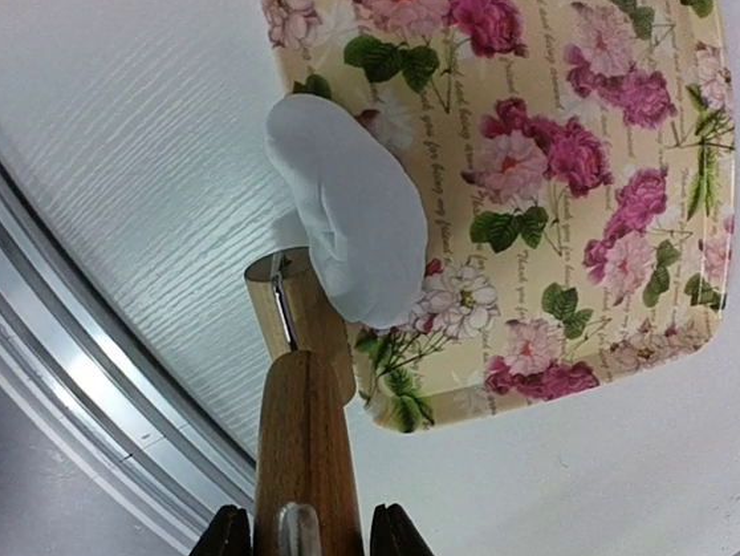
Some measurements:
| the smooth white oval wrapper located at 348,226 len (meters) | 0.085 |
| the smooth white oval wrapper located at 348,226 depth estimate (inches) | 5.9 |
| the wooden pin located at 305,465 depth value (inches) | 3.7 |
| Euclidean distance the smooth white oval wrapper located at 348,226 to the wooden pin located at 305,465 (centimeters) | 8.2 |
